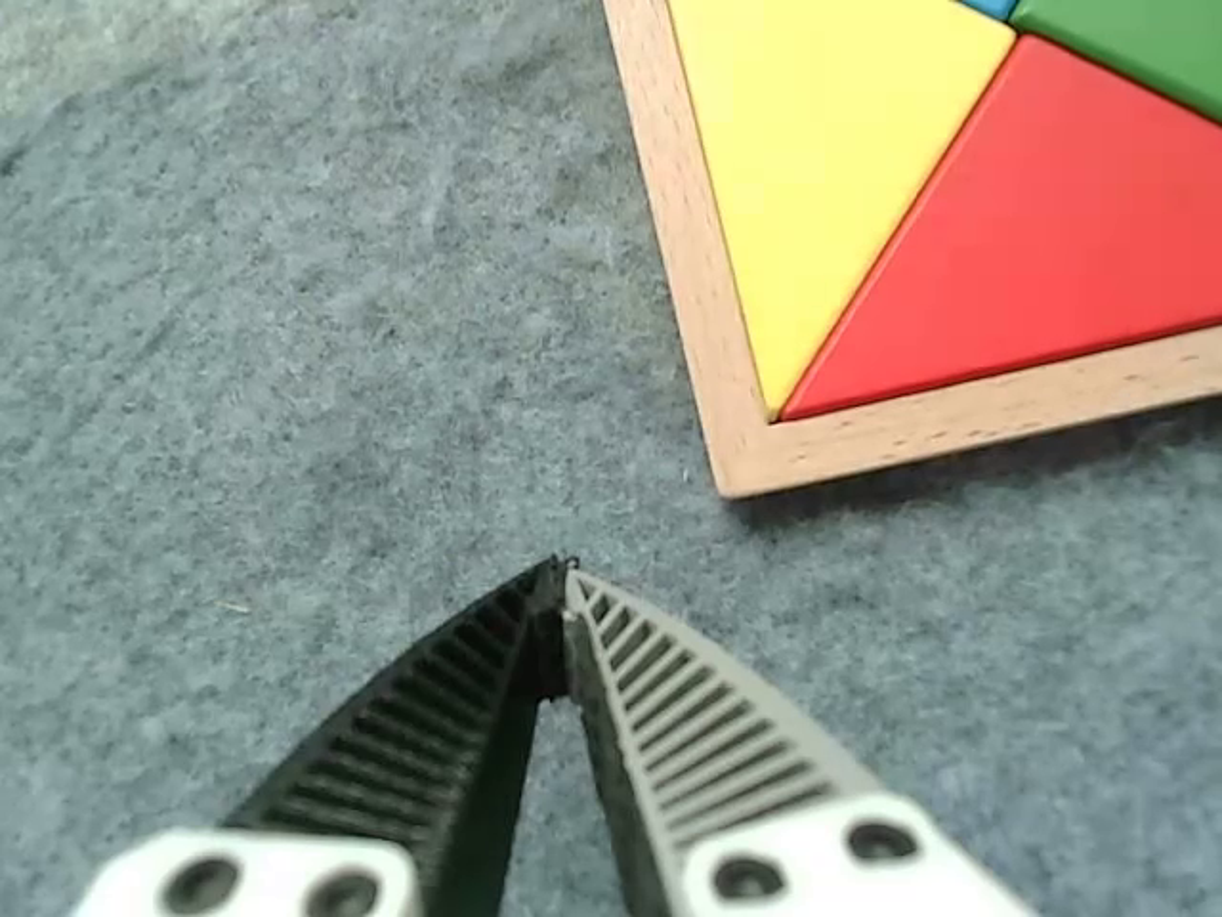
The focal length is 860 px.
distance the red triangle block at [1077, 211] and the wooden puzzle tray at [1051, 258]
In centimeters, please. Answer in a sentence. Measured in 3D, the distance from the red triangle block at [1077, 211] to the wooden puzzle tray at [1051, 258] is 0.8 cm.
